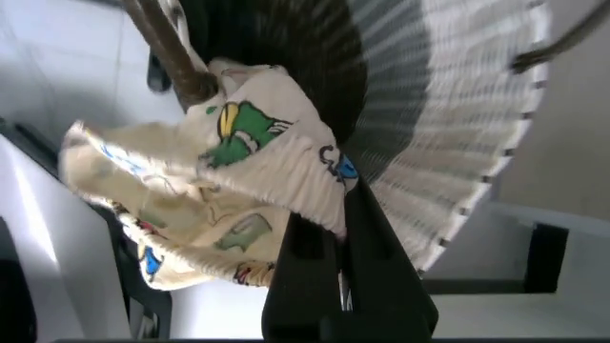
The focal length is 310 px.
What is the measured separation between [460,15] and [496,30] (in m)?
0.05

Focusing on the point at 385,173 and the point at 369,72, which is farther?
the point at 369,72

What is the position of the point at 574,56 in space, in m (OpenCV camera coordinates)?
(0.647, -0.275, 0.714)

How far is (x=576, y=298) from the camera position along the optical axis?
88.2 cm

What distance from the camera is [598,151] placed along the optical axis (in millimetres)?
673

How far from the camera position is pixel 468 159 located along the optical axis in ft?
0.97

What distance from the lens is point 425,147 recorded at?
1.199ft

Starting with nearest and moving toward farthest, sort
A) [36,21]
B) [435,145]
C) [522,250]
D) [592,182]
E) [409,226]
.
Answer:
[409,226]
[435,145]
[36,21]
[592,182]
[522,250]

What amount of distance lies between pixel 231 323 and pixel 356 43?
2.134ft

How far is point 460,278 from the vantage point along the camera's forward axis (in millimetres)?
900

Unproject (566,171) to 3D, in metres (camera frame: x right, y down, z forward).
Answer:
(0.638, -0.002, 0.726)

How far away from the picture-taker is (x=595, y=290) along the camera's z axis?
0.83 metres

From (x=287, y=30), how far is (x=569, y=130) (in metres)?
0.70

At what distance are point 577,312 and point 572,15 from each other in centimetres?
80.5

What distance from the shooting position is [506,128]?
0.908 feet

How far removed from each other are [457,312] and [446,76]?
708 millimetres

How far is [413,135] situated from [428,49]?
114 millimetres

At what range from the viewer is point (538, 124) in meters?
0.78

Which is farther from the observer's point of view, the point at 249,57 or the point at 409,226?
the point at 249,57

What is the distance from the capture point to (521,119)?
0.27m

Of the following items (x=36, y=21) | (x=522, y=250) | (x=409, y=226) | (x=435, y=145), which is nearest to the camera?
(x=409, y=226)

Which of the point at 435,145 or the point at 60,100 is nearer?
the point at 435,145

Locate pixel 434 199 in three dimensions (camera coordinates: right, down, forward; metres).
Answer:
(0.132, 0.027, 0.304)
